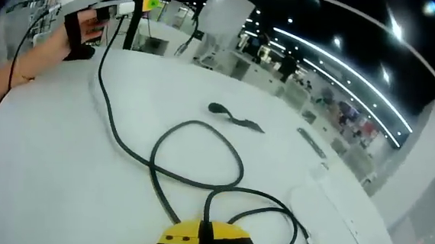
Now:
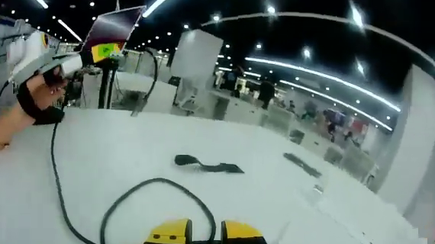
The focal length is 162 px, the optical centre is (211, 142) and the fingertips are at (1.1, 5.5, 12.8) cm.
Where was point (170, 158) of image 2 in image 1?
[203, 105]
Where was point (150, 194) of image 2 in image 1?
[190, 134]
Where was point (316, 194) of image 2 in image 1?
[321, 170]
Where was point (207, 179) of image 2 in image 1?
[234, 130]
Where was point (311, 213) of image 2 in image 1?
[313, 187]
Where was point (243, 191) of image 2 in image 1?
[262, 148]
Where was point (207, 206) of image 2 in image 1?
[237, 152]
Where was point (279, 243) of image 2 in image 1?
[287, 201]
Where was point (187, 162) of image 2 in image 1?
[219, 111]
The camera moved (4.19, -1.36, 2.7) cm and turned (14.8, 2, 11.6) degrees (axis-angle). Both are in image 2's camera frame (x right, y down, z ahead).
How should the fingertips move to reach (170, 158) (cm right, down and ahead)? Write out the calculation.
In image 1: (203, 105)
Lens distortion: small
Without the rotation = (203, 105) rotated by (-14.8, -2, -11.6) degrees = (195, 150)
Shift in x = 195 - 170 = 25 px
Pixels from centre = 195 - 211 = -16 px
Depth = (focal length × move right - pixels from centre × move ahead) / shift = (162 × 4.19 - (-16) × 2.7) / 25 = (678.78 - (-43.2)) / 25 = 721.98 / 25 = 28.9 cm
Right of the camera = (x - centre x) × depth / focal length = (170 - 211) × 28.9 / 162 = -7.3 cm
Down from the camera = (y - centre y) × depth / focal length = (158 - 142) × 28.9 / 162 = 2.9 cm
Offset = (right, down, depth) - fingertips = (-7.3, 2.9, 28.9) - (1.1, 5.5, 12.8) = (-8.4, -2.6, 16.1) cm
Between the fingers? no
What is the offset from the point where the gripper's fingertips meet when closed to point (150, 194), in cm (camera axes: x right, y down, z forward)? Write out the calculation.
In image 1: (190, 134)
Lens distortion: too large to triangulate
Depth ≈ 18.1 cm
Right of the camera ≈ -7.4 cm
Down from the camera ≈ 6.3 cm
Offset = (right, down, depth) - fingertips = (-7.4, 6.3, 18.1) - (1.1, 5.5, 12.8) = (-8.5, 0.8, 5.3) cm
Between the fingers? no
